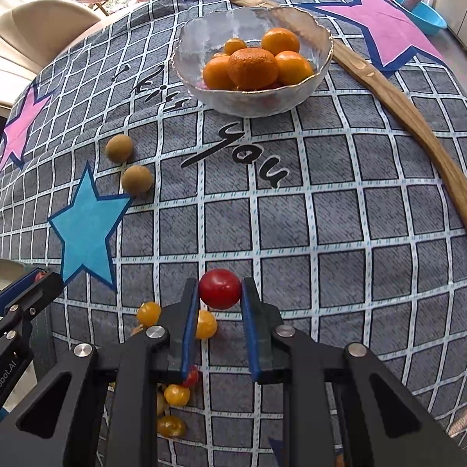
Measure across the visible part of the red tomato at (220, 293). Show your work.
Physical span ~ 2.0 cm
Endpoints: (220, 268), (220, 309)
Apparent span = 309 - 268 = 41 px
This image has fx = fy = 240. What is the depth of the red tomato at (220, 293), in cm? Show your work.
Depth = focal length * physical span / apparent span = 240 * 2.0 / 41 = 11.7 cm
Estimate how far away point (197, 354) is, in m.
0.16
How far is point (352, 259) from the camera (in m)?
0.14
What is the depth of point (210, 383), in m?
0.16
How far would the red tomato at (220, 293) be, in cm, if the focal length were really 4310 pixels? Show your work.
Depth = focal length * physical span / apparent span = 4310 * 2.0 / 41 = 210.2 cm
